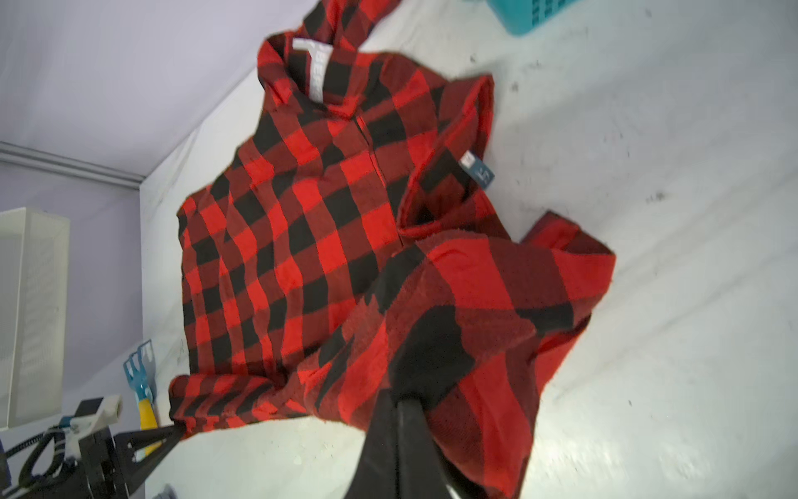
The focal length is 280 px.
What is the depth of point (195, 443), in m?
0.49
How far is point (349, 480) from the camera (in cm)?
32.3
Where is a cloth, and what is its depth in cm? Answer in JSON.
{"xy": [339, 286], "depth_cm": 35.1}
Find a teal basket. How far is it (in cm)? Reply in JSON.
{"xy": [530, 18], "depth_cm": 24.3}
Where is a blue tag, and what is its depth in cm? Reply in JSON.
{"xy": [478, 170], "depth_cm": 26.3}
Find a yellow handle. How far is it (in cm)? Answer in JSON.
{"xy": [145, 408], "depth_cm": 55.7}
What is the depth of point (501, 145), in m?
0.27
